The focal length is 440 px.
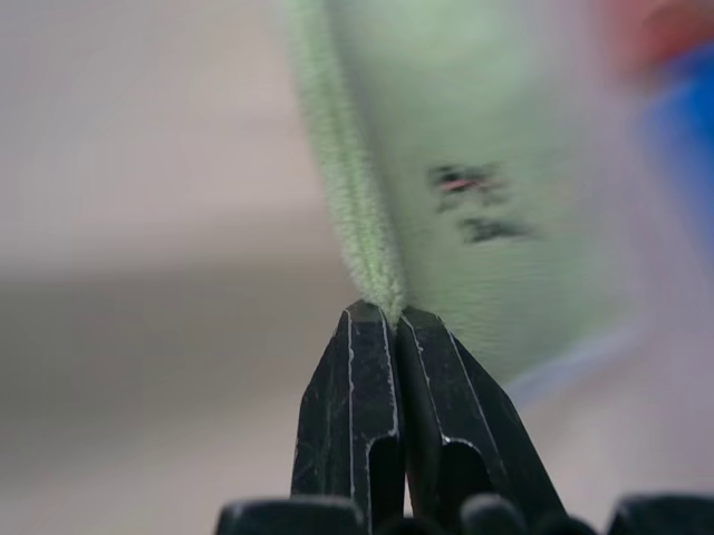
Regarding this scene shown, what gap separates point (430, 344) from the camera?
7.5 centimetres

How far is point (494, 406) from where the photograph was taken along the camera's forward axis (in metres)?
0.065

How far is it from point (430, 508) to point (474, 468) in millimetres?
10

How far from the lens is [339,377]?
6.8cm

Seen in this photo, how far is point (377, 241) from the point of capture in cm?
9.4

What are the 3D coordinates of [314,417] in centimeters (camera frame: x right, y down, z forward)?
(-0.5, 2.1, 6.3)

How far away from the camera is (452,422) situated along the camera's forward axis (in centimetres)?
6.2

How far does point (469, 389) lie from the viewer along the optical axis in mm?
67

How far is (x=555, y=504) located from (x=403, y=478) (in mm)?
20

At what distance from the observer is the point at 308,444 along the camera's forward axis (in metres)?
0.059

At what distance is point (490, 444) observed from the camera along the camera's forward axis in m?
0.060

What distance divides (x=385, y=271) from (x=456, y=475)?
1.65 inches

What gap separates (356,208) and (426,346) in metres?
0.038

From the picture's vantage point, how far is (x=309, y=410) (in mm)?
64

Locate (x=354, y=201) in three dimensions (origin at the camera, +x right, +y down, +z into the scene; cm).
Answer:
(0.1, -1.5, 9.9)

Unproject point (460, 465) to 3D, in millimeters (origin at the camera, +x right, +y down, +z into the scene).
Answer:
(15, 27, 60)
